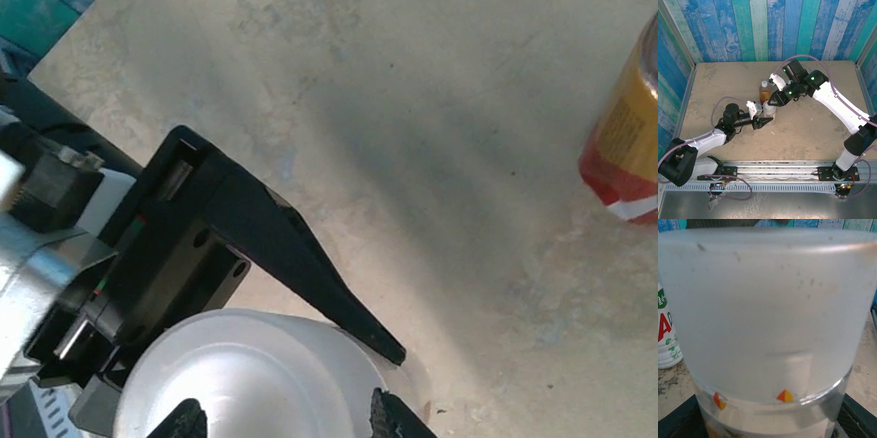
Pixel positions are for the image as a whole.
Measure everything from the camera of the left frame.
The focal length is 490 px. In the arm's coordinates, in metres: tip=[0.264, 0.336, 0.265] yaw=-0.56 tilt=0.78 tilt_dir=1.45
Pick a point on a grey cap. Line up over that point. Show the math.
Grey cap: at (256, 414)
Going straight down, the gripper lands at: (291, 421)
Gap right in the image ≈ -0.007 m
Gap up in the image ≈ 0.000 m
Image right, in the arm's axes = (cos(yaw), sin(yaw)) = (cos(-0.56), sin(-0.56)) = (0.847, -0.531)
Image up, in the arm's axes = (-sin(yaw), cos(yaw)) = (0.531, 0.847)
Move = gap right · image right + gap up · image up = -0.007 · (0.847, -0.531) + 0.000 · (0.531, 0.847) = (-0.006, 0.004) m
New position = tip + move = (0.264, 0.336) + (-0.006, 0.004) = (0.258, 0.340) m
Length of the move = √((-0.006)² + 0.004²) = 0.007 m
Lined up to begin with (within 0.02 m)? 0.007 < 0.02, so yes
